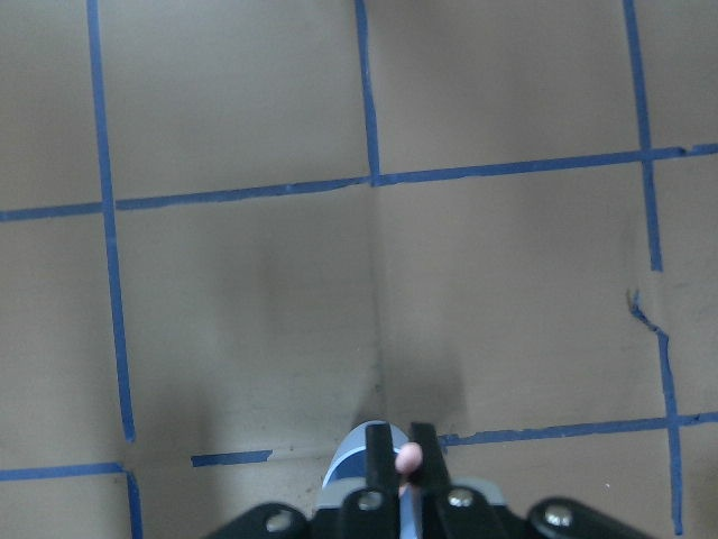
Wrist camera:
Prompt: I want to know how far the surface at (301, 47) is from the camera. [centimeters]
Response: Around 46.7 centimeters

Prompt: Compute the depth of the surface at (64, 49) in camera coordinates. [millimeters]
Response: Around 474 millimeters

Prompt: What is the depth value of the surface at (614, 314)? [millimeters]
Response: Around 457 millimeters

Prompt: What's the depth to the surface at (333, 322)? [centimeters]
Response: Around 46.5 centimeters

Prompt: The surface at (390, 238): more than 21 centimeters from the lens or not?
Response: Yes

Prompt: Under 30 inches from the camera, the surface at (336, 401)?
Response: Yes

